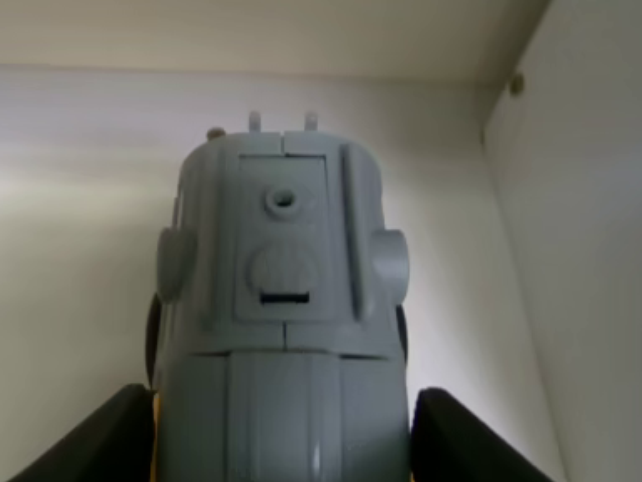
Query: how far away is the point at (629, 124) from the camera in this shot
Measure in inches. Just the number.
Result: 6
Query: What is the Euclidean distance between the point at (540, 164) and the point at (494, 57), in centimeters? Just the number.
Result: 6
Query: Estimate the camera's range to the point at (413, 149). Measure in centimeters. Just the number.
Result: 22
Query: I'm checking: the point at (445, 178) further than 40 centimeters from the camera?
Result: no
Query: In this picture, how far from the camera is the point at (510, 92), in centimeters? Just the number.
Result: 22
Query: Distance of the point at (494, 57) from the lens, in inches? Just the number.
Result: 9
